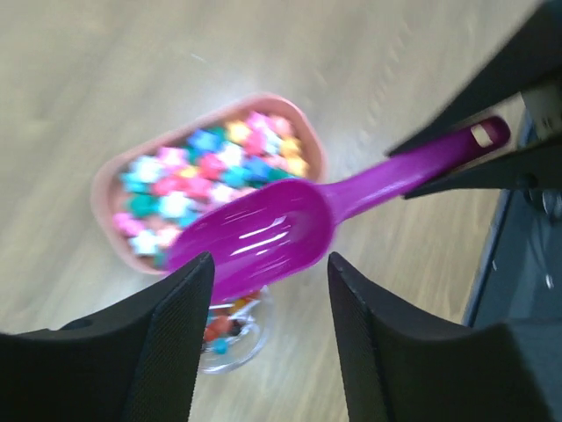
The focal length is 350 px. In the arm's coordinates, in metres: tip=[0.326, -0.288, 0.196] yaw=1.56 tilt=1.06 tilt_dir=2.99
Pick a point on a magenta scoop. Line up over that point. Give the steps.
Magenta scoop: pixel (272, 233)
Going straight down, the gripper lands at: (246, 263)
Gap right in the image: about 0.015 m
Gap up in the image: about 0.018 m
Image right, in the arm's axes = (cos(yaw), sin(yaw)) = (cos(1.56), sin(1.56)) = (0.011, 1.000)
Image up, in the arm's axes = (-sin(yaw), cos(yaw)) = (-1.000, 0.011)
Move = gap right * image right + gap up * image up = 0.015 * (0.011, 1.000) + 0.018 * (-1.000, 0.011) = (-0.018, 0.015) m
Target = tip + move = (0.326, -0.288) + (-0.018, 0.015) = (0.308, -0.273) m
Length of the move = sqrt((-0.018)^2 + 0.015^2) = 0.023 m
Already lined up (within 0.02 m)? 0.023 >= 0.02, so no
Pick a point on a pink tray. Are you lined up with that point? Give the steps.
Pink tray: pixel (108, 193)
Going straight down, the gripper lands at: (246, 263)
Gap right in the image: about -0.107 m
Gap up in the image: about 0.062 m
Image right, in the arm's axes = (cos(yaw), sin(yaw)) = (cos(1.56), sin(1.56)) = (0.011, 1.000)
Image up, in the arm's axes = (-sin(yaw), cos(yaw)) = (-1.000, 0.011)
Move = gap right * image right + gap up * image up = -0.107 * (0.011, 1.000) + 0.062 * (-1.000, 0.011) = (-0.063, -0.106) m
Target = tip + move = (0.326, -0.288) + (-0.063, -0.106) = (0.263, -0.394) m
Length of the move = sqrt((-0.063)^2 + (-0.106)^2) = 0.123 m
Lined up (within 0.02 m)? 0.123 >= 0.02, so no
